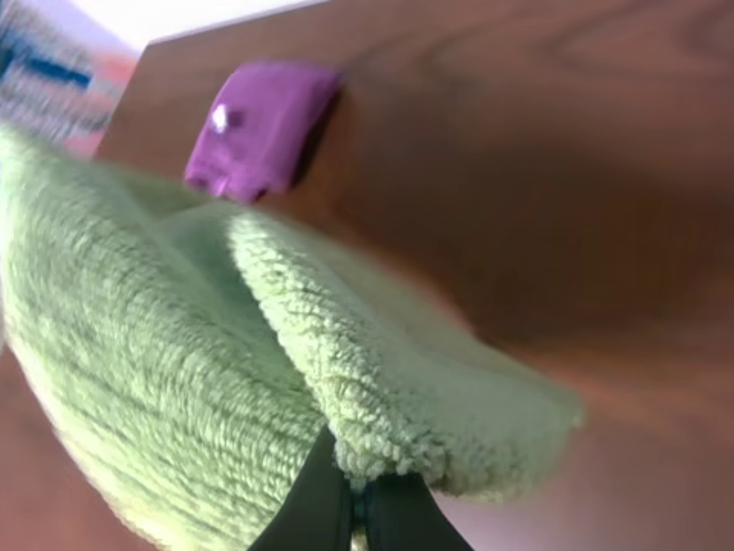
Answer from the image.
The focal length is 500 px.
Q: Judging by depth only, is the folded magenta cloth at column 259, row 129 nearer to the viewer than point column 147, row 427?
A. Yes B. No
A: B
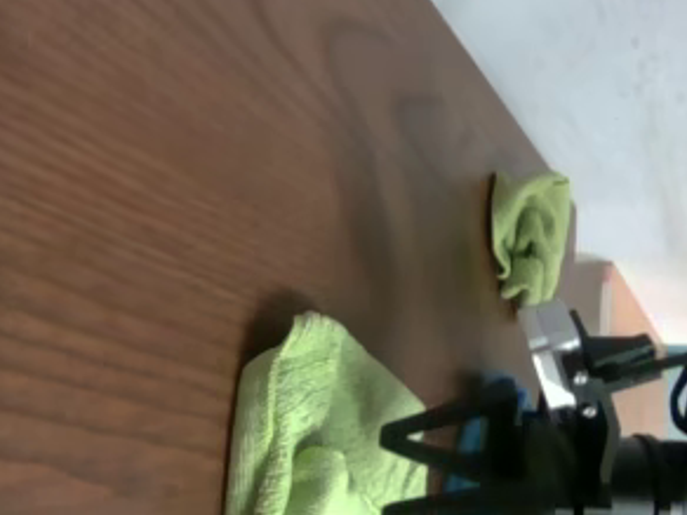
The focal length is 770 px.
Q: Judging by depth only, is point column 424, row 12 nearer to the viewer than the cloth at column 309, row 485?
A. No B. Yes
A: A
